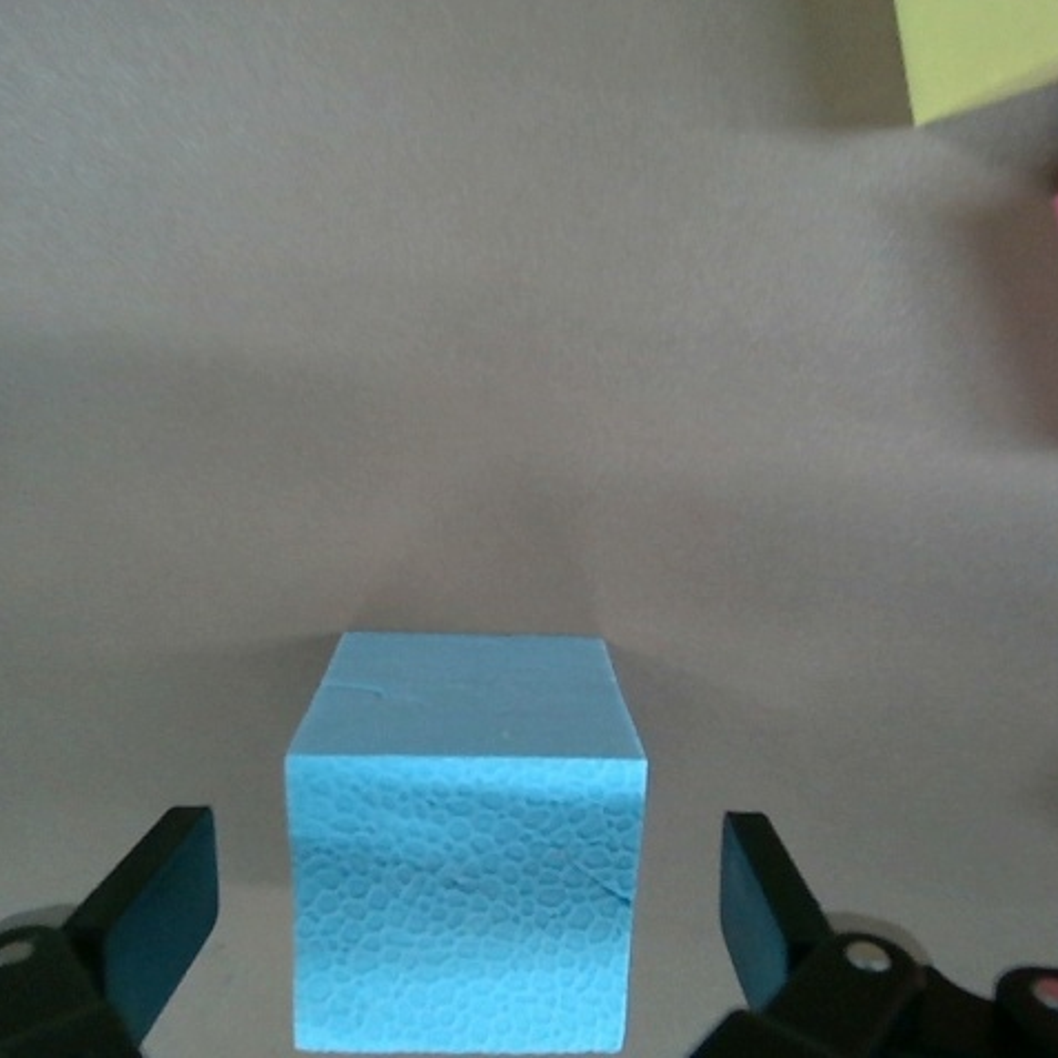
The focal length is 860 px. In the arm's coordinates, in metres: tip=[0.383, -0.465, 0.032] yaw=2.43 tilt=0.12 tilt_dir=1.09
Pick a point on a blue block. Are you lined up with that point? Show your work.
Blue block: pixel (469, 859)
Spot straight below the gripper: (467, 860)
Offset right in the image ≈ 0.001 m
Offset up in the image ≈ 0.016 m
Image right, in the arm's axes = (cos(yaw), sin(yaw)) = (cos(2.43), sin(2.43)) = (-0.757, 0.653)
Image up, in the arm's axes = (-sin(yaw), cos(yaw)) = (-0.653, -0.757)
Move = offset right · image right + offset up · image up = 0.001 · (-0.757, 0.653) + 0.016 · (-0.653, -0.757) = (-0.011, -0.011) m
Goal = tip + move = (0.383, -0.465) + (-0.011, -0.011) = (0.372, -0.476) m
Length of the move = √((-0.011)² + (-0.011)²) = 0.016 m
Lined up (within 0.02 m)? 0.016 < 0.02, so yes
